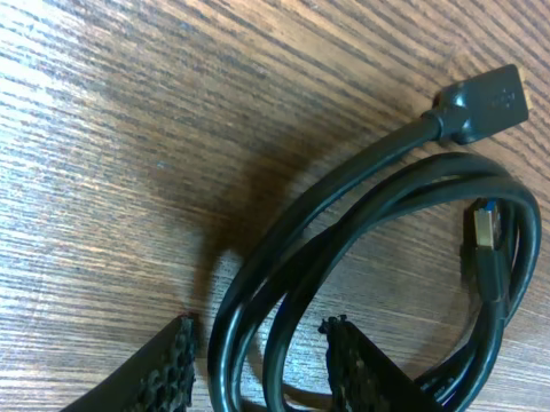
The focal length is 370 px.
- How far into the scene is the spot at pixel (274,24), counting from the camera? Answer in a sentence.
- Its depth is about 0.075 m.
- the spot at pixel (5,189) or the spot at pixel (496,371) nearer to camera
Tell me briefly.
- Going with the spot at pixel (5,189).
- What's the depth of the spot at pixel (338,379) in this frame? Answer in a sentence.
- I'd estimate 0.092 m.
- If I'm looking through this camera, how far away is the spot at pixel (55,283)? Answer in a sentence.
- I'd estimate 0.079 m.
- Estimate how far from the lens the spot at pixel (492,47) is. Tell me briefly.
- Roughly 0.096 m from the viewpoint.
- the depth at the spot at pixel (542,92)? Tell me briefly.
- About 0.109 m from the camera.
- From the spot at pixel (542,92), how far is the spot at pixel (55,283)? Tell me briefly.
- About 0.138 m, straight-line.
